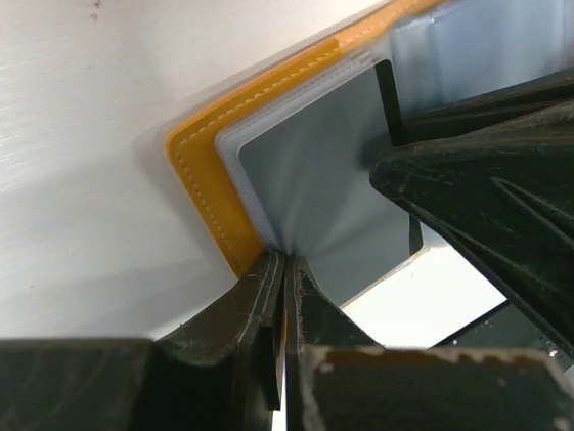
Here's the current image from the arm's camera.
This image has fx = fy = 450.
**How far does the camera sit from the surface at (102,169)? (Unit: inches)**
Approx. 4.5 in

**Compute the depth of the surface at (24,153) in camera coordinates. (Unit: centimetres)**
Approx. 10.5 cm

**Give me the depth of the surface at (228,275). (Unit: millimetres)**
Approx. 148 mm

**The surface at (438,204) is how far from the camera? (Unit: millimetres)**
Approx. 124 mm

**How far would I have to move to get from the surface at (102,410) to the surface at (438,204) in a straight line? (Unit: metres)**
Approx. 0.110 m

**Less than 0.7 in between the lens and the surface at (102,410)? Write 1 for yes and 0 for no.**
0

